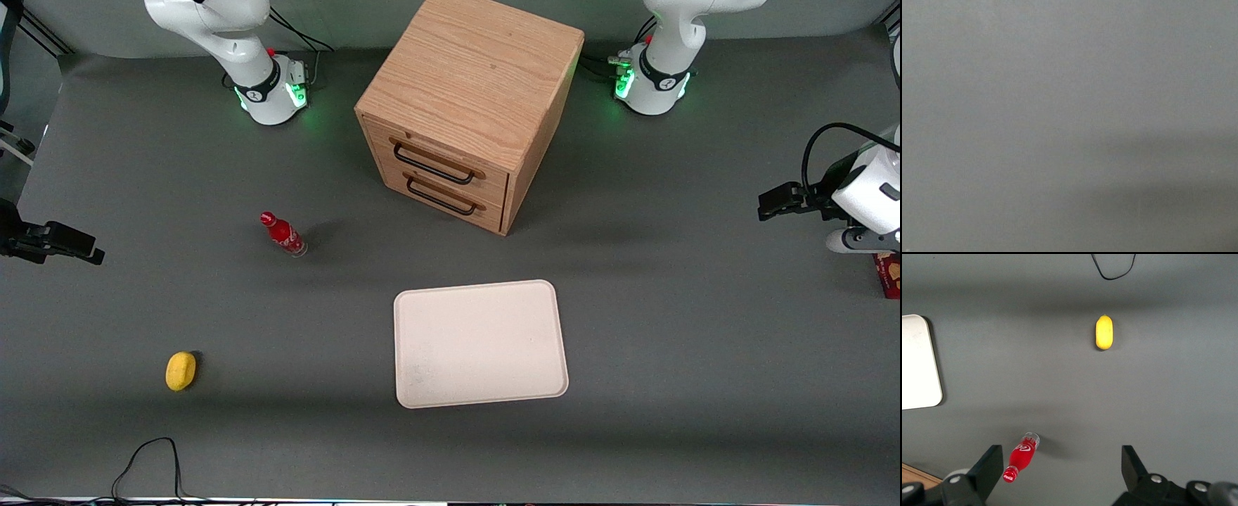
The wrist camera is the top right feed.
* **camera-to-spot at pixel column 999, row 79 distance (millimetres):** 527
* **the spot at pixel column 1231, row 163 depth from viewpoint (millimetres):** 538
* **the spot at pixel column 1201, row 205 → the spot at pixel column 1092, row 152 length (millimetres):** 190
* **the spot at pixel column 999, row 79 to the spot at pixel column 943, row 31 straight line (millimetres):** 99
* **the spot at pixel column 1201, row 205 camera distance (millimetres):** 552
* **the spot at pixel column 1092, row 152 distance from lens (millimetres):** 543
